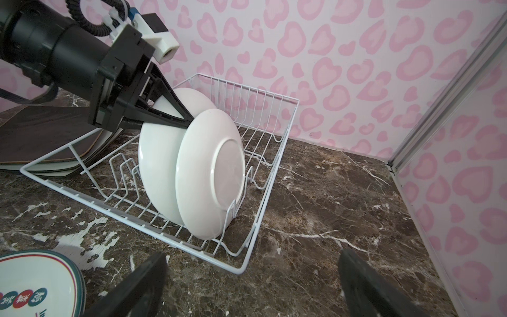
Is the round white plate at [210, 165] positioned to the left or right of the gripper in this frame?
left
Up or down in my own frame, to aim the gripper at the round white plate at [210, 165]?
down
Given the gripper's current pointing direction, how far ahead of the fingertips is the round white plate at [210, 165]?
14.9 cm
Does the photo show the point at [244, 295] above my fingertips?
no
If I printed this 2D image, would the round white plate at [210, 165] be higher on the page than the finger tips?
yes
